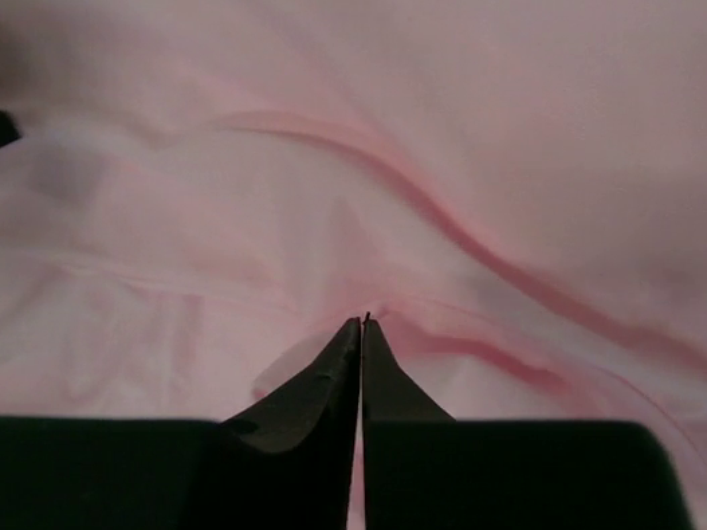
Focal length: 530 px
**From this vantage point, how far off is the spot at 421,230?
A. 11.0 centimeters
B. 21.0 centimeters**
B.

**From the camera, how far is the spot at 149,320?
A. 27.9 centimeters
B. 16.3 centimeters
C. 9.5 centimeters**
A.

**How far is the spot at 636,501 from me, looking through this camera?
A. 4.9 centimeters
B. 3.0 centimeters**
B.

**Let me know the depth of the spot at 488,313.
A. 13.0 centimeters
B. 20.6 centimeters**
B.

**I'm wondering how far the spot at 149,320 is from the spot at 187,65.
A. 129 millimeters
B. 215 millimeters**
A.

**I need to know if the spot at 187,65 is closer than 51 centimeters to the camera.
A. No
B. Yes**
B.

